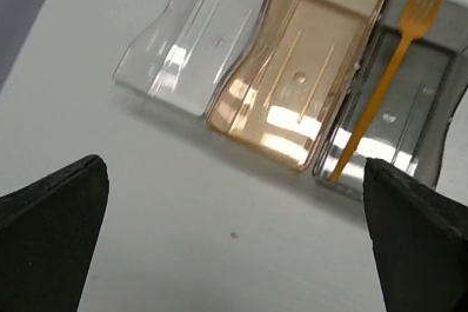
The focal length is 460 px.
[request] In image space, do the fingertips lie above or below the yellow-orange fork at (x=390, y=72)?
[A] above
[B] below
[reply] B
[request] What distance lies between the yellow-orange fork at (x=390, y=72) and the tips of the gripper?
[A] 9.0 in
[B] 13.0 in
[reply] A
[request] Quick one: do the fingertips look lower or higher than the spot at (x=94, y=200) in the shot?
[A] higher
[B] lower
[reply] A
